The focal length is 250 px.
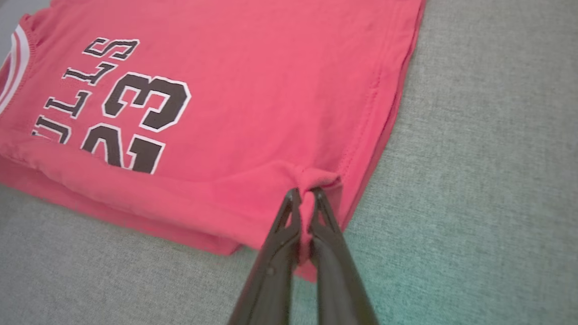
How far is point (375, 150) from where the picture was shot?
14.0 cm

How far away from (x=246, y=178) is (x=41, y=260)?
0.612 ft

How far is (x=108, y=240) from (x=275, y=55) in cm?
17.5

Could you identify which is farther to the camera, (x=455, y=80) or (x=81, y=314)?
(x=81, y=314)

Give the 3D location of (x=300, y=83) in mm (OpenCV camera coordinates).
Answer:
(8, -52, 168)

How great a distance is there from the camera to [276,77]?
0.579ft

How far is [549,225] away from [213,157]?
187 mm

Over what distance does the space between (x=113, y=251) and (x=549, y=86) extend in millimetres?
291

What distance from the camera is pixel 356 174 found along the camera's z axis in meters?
0.14

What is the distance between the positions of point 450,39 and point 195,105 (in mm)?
179

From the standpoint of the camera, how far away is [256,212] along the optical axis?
0.13 meters

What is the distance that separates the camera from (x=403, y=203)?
0.424 feet

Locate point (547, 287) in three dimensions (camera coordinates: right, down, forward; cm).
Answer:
(12.0, 5.8, 10.2)

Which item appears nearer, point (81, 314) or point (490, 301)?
point (490, 301)

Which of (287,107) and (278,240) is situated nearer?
(278,240)

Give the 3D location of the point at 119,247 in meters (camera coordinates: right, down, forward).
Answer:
(-0.115, 0.058, 0.170)

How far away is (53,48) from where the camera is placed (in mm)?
263

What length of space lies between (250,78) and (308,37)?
0.05 metres

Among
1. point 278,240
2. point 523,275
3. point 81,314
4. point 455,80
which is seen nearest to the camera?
point 278,240

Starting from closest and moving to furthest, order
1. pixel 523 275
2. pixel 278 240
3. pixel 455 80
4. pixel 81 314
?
1. pixel 278 240
2. pixel 523 275
3. pixel 455 80
4. pixel 81 314

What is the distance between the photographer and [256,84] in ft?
0.59

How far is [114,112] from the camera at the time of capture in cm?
20.2

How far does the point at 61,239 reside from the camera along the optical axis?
18.8 cm
